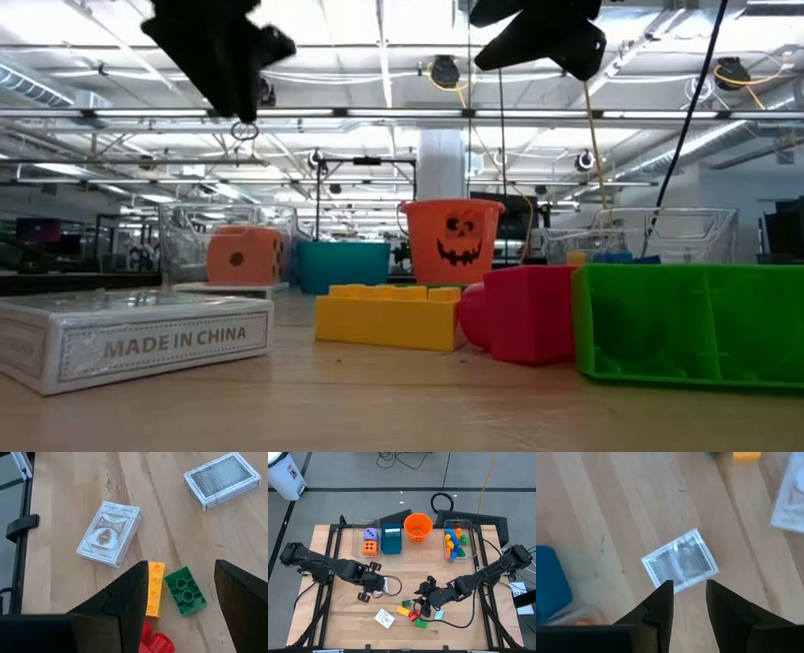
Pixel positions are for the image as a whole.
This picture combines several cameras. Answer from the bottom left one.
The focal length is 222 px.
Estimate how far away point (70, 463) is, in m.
0.439
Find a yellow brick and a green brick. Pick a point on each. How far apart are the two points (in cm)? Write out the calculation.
Yellow brick: pixel (155, 587), depth ≈ 25.8 cm
Green brick: pixel (184, 590), depth ≈ 25.1 cm
Offset across the image ≈ 3.3 cm
Depth offset = 25.8 - 25.1 = 0.7 cm
Straight-line distance = √(offset across the image² + depth offset²) = √(3.3² + 0.7²) = 3.4 cm
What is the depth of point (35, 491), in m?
0.418
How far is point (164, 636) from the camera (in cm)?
23.4
